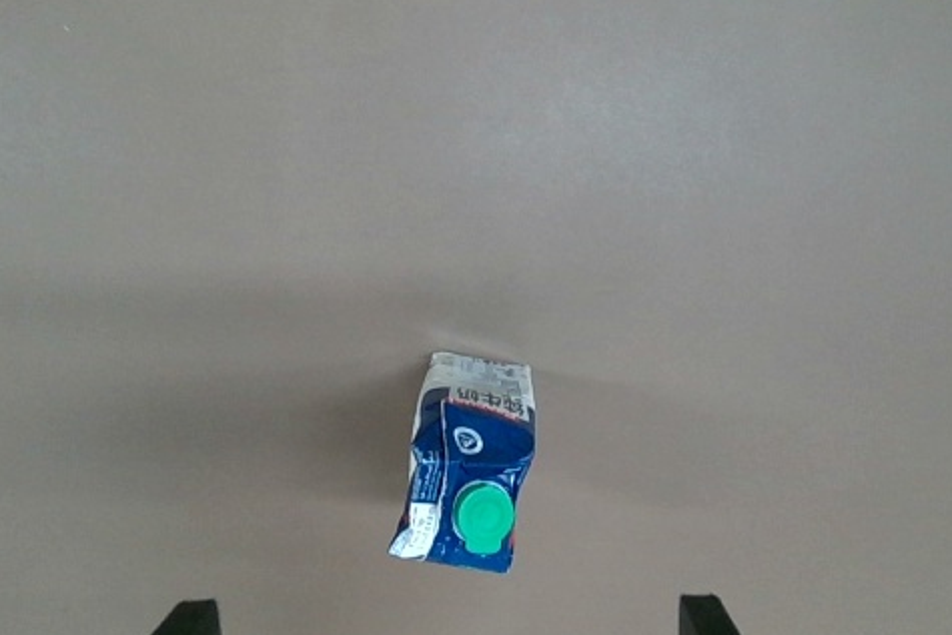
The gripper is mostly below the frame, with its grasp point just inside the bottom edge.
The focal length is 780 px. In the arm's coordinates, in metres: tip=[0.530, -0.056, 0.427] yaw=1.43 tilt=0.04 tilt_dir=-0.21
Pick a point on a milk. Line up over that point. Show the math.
Milk: at (469, 487)
Where the gripper would land: (483, 315)
Error right in the picture ~ -0.005 m
Error up in the picture ~ -0.064 m
Picture right, in the arm's axes = (cos(yaw), sin(yaw)) = (cos(1.43), sin(1.43)) = (0.140, 0.990)
Picture up, in the arm's axes = (-sin(yaw), cos(yaw)) = (-0.990, 0.140)
Move = error right * picture right + error up * picture up = -0.005 * (0.140, 0.990) + (-0.064) * (-0.990, 0.140) = (0.063, -0.014) m
Target = tip + move = (0.530, -0.056) + (0.063, -0.014) = (0.593, -0.070) m
Distance to move = sqrt(0.063**2 + (-0.014)**2) = 0.065 m
Lined up already (within 0.02 m)? 0.065 >= 0.02, so no
